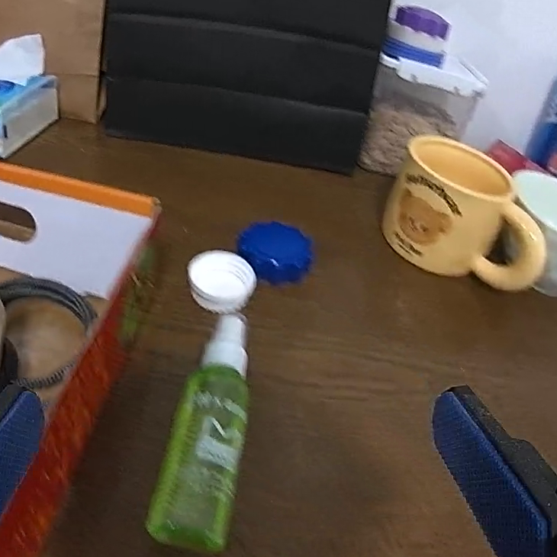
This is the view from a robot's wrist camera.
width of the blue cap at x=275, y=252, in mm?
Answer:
54
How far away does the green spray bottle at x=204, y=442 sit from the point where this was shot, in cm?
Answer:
18.4
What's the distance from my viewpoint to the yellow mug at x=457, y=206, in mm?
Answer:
305
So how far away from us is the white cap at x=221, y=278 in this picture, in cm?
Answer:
28.6
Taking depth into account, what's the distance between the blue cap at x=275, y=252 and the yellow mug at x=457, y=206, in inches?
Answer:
5.3
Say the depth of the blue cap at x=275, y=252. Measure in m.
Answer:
0.310
